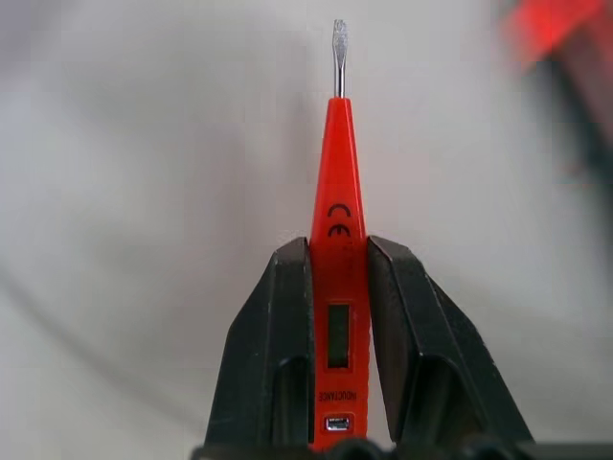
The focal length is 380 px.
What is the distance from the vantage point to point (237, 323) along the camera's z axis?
2.71 inches

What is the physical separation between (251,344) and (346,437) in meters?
0.045

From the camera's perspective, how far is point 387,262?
0.262 ft

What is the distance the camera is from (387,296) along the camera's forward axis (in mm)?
74

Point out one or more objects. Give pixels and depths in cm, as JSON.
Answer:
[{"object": "slim all-orange screwdriver", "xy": [337, 250], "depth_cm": 9.0}]

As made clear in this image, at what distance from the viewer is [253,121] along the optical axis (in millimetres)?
113

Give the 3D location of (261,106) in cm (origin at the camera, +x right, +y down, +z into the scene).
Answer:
(-1.3, -3.7, 11.3)

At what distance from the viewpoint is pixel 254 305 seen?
0.071 m

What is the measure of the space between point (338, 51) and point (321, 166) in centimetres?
3.1

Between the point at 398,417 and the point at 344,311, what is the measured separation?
0.092 ft

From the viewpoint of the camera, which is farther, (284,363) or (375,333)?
(375,333)

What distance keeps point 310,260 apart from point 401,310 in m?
0.028

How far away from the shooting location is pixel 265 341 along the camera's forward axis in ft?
0.210

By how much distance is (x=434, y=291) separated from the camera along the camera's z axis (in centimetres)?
7.1

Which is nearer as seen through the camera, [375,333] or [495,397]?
[495,397]

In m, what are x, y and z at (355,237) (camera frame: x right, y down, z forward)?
(0.012, 0.001, 0.091)

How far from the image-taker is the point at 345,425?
93mm
